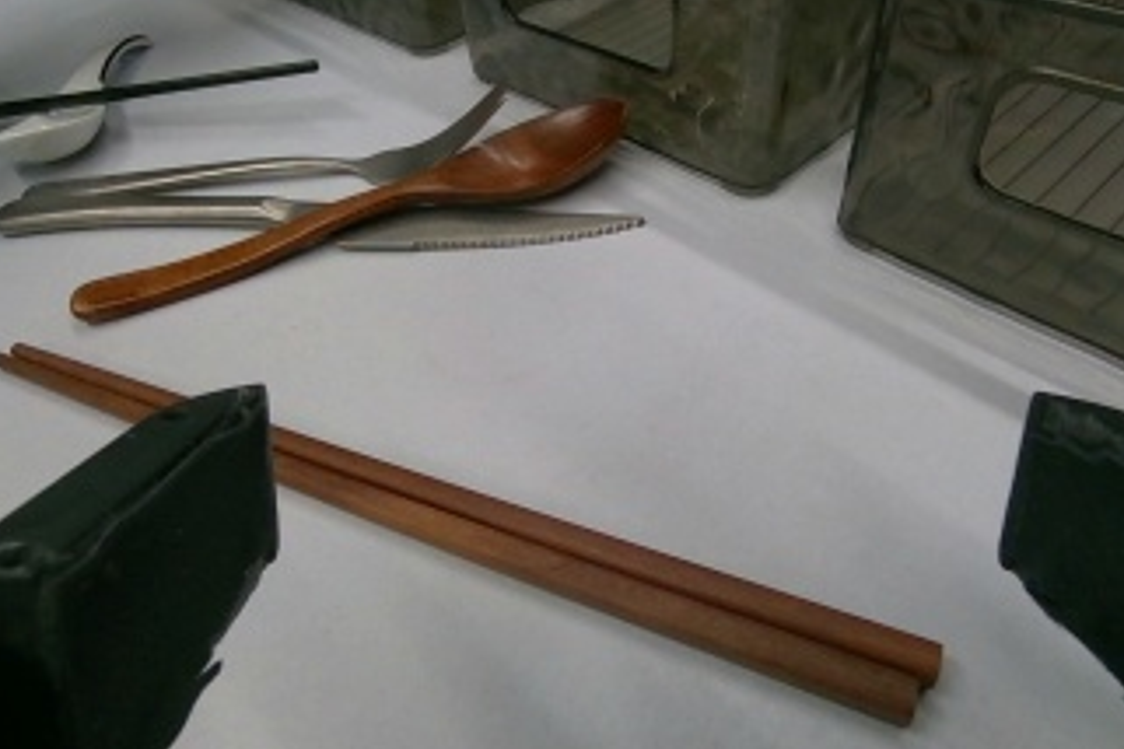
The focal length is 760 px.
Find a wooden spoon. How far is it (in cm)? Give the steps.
Location: (537, 155)
Opposite edges: (94, 321), (623, 126)
Size in pixels = sqrt((623 - 94)^2 + (321 - 126)^2) = 564 px
Real size: about 17.6 cm
Depth = focal length * real size / size in pixels = 760 * 17.6 / 564 = 23.7 cm
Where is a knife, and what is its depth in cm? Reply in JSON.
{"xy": [432, 229], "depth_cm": 24.3}
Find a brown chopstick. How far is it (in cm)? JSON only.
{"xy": [779, 652], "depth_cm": 13.6}
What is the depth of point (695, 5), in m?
0.215
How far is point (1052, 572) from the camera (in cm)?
7.9
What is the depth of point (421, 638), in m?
0.150
